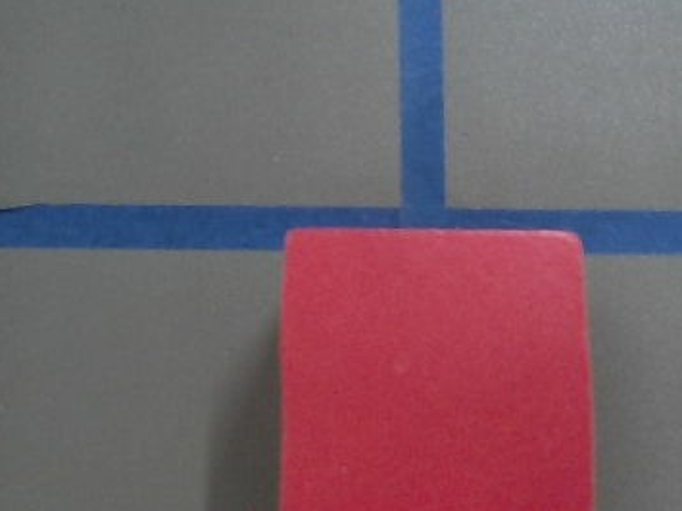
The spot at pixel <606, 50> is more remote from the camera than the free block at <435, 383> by 5.7cm.
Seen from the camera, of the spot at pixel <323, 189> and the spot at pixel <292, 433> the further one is the spot at pixel <323, 189>.
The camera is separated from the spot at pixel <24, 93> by 20.4cm.
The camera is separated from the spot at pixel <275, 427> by 19.2cm.
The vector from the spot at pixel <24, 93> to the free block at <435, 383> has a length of 12.1cm.
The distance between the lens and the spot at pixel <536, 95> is 20.1cm.
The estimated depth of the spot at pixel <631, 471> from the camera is 18.9cm.
